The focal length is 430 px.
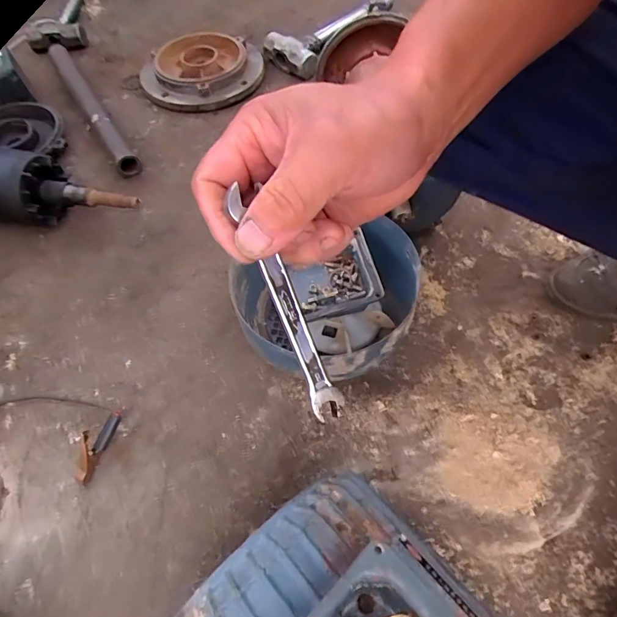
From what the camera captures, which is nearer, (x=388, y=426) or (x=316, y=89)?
(x=316, y=89)

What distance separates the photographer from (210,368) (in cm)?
54.4

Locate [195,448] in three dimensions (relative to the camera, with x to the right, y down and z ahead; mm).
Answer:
(-129, 160, 494)

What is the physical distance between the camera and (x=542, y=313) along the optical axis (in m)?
0.562

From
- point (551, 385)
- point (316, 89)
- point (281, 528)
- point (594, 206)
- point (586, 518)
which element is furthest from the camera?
point (551, 385)

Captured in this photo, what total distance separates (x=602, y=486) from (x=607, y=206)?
11.28 inches

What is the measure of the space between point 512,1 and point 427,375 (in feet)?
1.262

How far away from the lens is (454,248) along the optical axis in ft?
2.079

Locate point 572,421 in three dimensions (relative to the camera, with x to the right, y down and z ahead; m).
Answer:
(0.299, 0.128, 0.492)

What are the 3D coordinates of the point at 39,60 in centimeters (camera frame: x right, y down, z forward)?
(-57.1, -52.7, 91.9)

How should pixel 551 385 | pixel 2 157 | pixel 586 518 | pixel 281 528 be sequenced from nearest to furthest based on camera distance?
pixel 281 528 → pixel 586 518 → pixel 551 385 → pixel 2 157

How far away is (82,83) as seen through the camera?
2.700 ft

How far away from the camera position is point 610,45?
1.016 feet

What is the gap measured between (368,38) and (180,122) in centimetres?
36.5

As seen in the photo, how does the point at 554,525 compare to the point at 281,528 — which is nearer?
the point at 281,528

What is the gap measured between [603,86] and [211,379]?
0.475 metres

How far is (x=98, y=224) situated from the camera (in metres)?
0.689

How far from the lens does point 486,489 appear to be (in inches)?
17.77

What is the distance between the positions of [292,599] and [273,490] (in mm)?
215

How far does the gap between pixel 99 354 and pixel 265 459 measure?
0.264 meters

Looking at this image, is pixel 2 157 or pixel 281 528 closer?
pixel 281 528

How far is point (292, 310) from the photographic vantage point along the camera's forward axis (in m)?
0.209

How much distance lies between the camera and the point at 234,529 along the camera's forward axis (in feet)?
1.426
